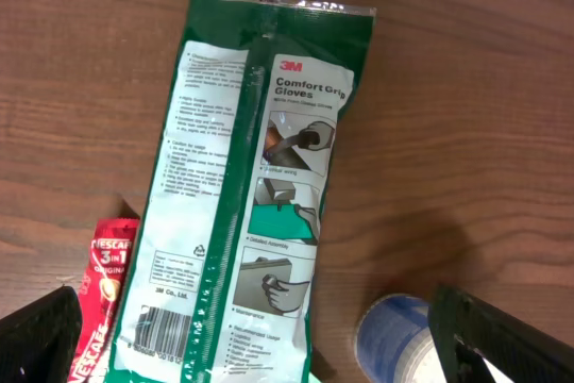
Question: Side offset from my fingertips to the barcode located at x=163, y=326?
(A) right 5.8 cm
(B) left 5.8 cm
Answer: (B)

Question: If the hand keeps moving straight where it points, how far until the fingertips are level with the packet located at x=213, y=323?
(A) 5.9 cm
(B) 16.3 cm
(C) 9.8 cm
Answer: (C)

Question: vertical gripper-frame offset to the packet located at x=213, y=323?
(A) up 10.3 cm
(B) down 10.3 cm
Answer: (B)

Question: What is the projected distance from the fingertips to the barcode located at x=163, y=326 along the approach direction?
(A) 5.9 cm
(B) 10.1 cm
Answer: (B)

Question: Find the gripper-frame vertical offset from the pointing axis to the barcode located at x=163, y=326.
(A) down 10.9 cm
(B) up 10.9 cm
Answer: (A)

Question: In the left-right direction, how far is the packet located at x=213, y=323 from the fingers?
(A) left 2.4 cm
(B) right 2.4 cm
Answer: (A)

